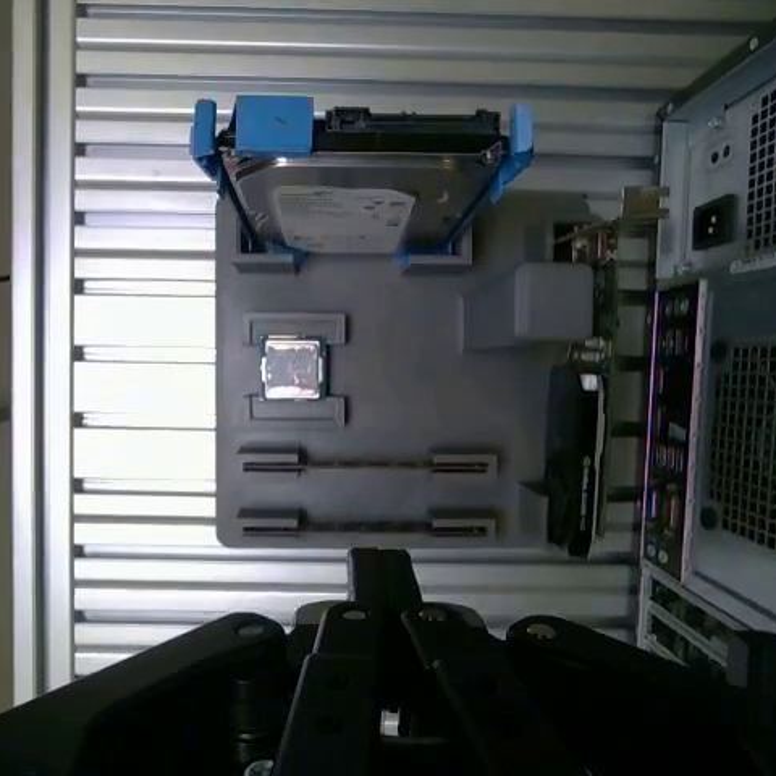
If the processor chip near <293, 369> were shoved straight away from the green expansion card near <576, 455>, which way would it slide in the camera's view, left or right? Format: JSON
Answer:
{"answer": "left"}
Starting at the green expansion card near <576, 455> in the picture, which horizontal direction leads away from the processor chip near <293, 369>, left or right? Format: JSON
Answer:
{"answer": "right"}
